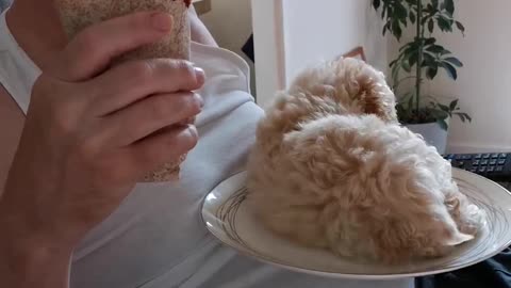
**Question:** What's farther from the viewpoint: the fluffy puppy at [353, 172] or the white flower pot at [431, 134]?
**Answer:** I'd go with the white flower pot.

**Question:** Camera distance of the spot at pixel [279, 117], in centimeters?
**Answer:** That's 98.0 centimeters.

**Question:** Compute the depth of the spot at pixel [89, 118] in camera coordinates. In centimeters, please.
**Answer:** I'd say 73.7 centimeters.

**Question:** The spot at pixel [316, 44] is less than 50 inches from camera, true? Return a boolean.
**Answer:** false

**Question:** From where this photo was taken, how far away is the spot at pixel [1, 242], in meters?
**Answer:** The spot at pixel [1, 242] sits about 0.807 meters away.

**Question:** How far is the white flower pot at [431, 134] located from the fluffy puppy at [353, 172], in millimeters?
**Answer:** I get 1793 millimeters.

